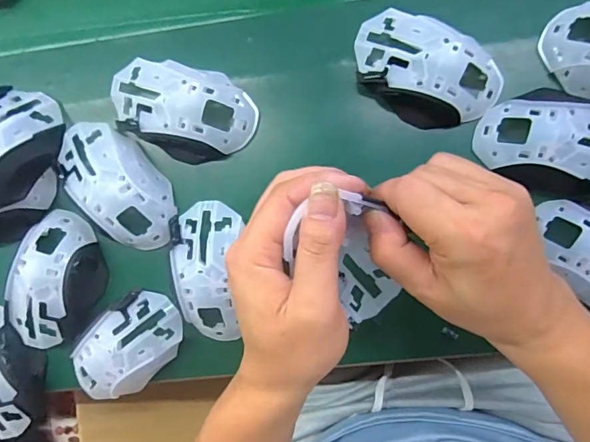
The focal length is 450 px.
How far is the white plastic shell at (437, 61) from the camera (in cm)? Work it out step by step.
Opposite edges: (356, 77), (503, 77)
Real size ≈ 11.5 cm
Apparent size = 503 − 356 = 147 px
Depth = focal length × real size ÷ apparent size = 450 × 11.5 ÷ 147 = 35.2 cm
